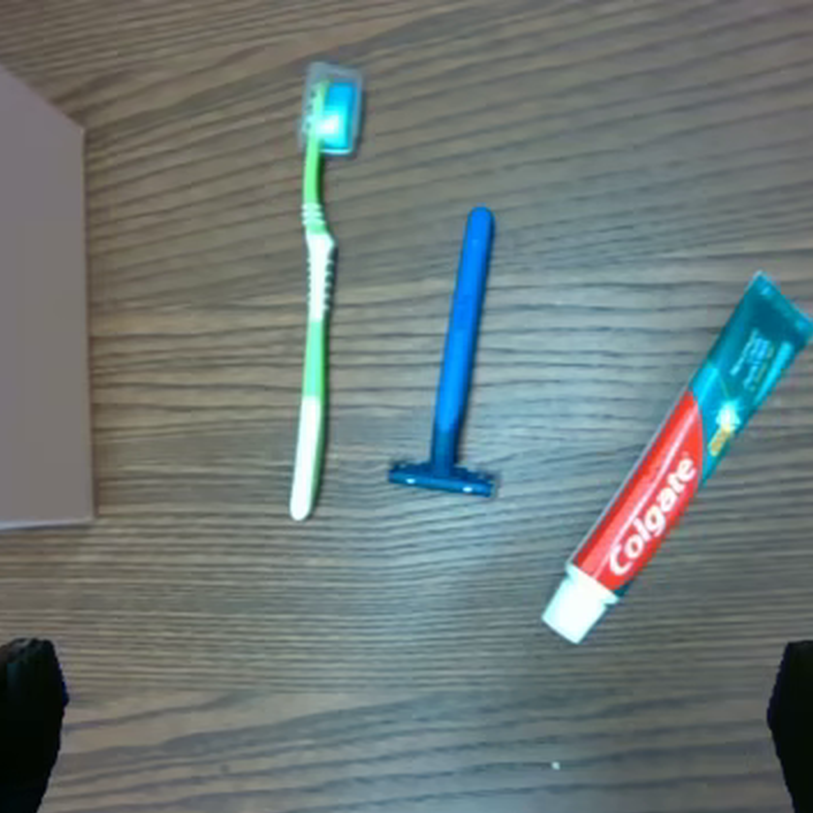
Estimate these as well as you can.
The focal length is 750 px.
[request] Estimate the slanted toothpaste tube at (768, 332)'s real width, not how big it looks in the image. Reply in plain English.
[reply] From the image, the width of the slanted toothpaste tube at (768, 332) is estimated at 2.2 cm.
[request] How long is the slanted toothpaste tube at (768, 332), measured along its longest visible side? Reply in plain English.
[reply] The maximum extent of the slanted toothpaste tube at (768, 332) is roughly 14.5 cm.
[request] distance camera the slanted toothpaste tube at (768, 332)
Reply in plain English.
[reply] The slanted toothpaste tube at (768, 332) sits 26.7 cm from the camera.
